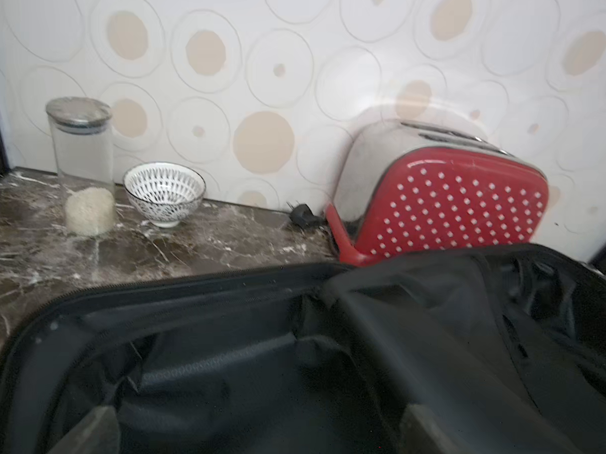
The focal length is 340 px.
left shift needed to align gripper with the toaster? Return JSON. -> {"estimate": false}
How far does the TCP still need to travel forward to reach the level of the toaster (m)? Return JSON. -> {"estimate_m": 0.351}
